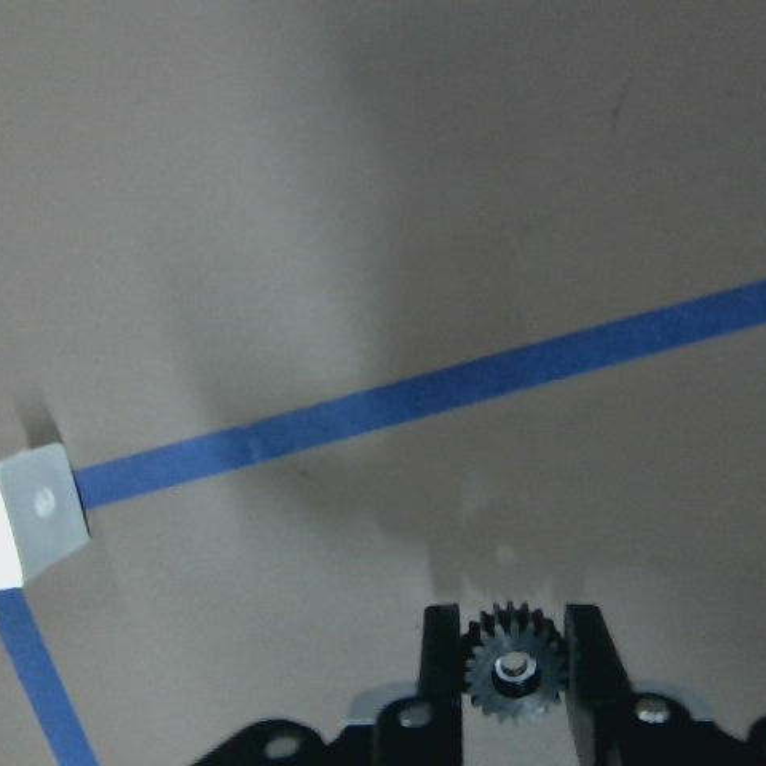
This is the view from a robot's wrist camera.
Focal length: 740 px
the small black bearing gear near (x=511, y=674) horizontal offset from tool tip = 0.1 cm to the left
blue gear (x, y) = no blue gear in this image
